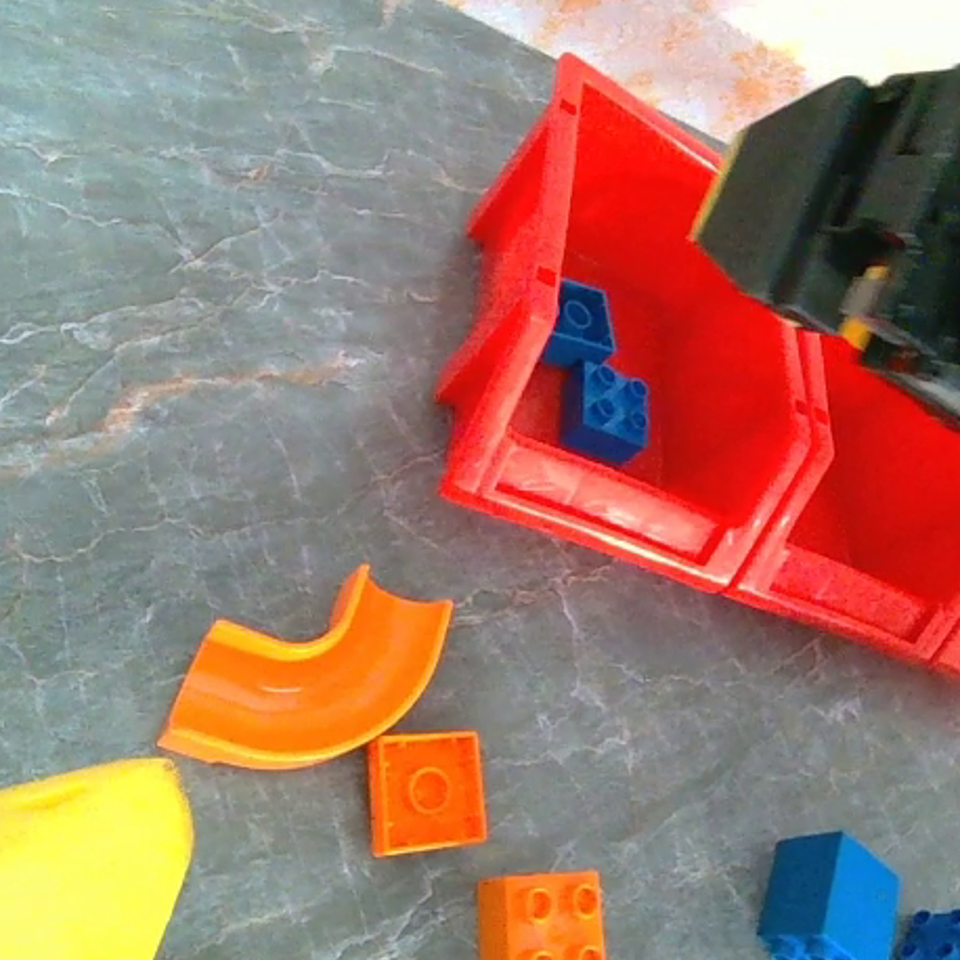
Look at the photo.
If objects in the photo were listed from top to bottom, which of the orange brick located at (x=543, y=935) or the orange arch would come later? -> The orange brick.
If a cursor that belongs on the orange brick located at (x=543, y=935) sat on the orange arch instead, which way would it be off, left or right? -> Left.
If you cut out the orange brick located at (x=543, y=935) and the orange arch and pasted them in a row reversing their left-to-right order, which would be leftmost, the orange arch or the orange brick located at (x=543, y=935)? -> The orange brick.
